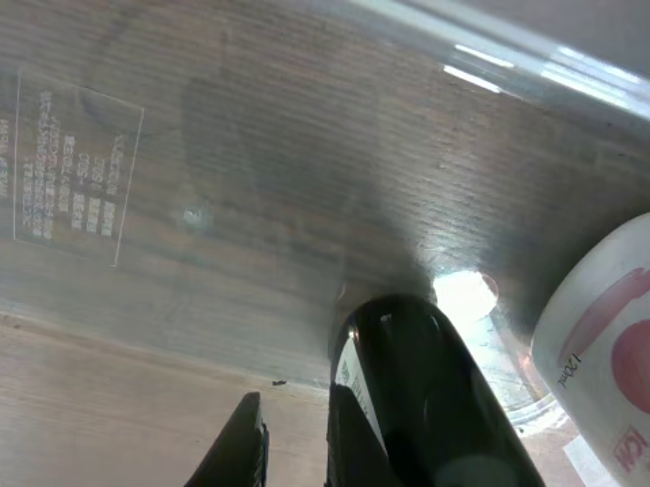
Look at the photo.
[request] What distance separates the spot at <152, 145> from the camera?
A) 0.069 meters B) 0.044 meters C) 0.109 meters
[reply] C
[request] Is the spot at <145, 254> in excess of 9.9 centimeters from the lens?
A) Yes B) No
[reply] A
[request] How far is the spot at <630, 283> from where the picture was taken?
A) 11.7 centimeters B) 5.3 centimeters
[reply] A
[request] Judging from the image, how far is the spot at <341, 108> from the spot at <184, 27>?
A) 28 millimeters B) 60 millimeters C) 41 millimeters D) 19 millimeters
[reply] C
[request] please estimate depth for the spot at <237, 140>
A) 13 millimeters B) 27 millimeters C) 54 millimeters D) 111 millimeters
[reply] D
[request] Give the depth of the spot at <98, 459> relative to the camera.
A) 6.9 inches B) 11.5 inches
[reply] A
